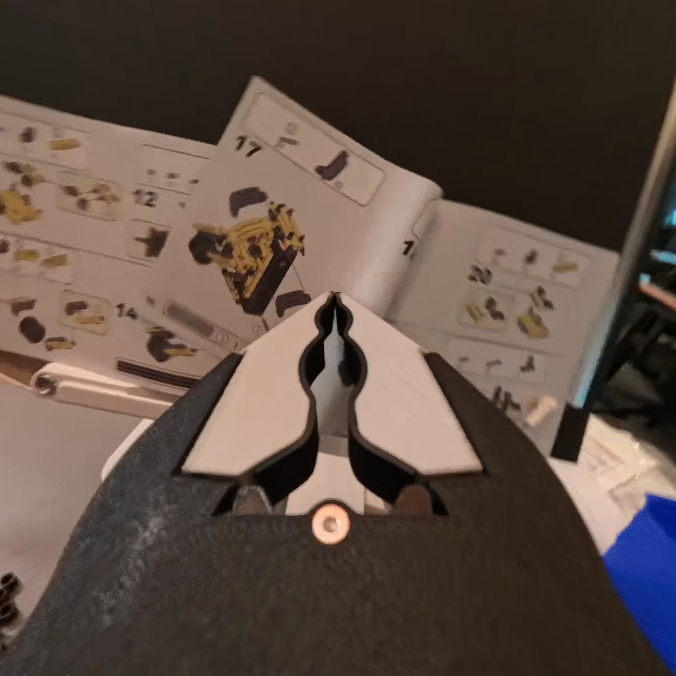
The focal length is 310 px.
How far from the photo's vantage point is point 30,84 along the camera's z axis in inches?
5.43

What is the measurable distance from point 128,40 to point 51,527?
12.09 inches

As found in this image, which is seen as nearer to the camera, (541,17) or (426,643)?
(426,643)

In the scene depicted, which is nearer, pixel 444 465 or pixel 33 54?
pixel 444 465

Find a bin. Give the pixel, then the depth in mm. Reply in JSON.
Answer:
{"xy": [668, 584], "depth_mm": 220}

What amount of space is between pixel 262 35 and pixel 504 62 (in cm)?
11.8

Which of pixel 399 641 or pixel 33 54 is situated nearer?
pixel 399 641

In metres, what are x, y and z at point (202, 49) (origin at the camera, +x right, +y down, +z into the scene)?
(-0.063, -0.134, 0.141)

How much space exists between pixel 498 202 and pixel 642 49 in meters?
0.10

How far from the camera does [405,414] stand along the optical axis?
0.08 m

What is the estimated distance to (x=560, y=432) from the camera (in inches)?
7.55

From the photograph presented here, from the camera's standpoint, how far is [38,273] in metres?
0.16

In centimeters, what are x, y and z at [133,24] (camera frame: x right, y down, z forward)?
(-9.3, -14.3, 13.7)

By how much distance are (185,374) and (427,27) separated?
0.21 m

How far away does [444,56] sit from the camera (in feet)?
0.48

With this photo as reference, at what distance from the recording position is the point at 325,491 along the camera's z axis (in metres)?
0.29

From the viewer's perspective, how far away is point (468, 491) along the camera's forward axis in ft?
0.20

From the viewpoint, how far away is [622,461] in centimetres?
41.9
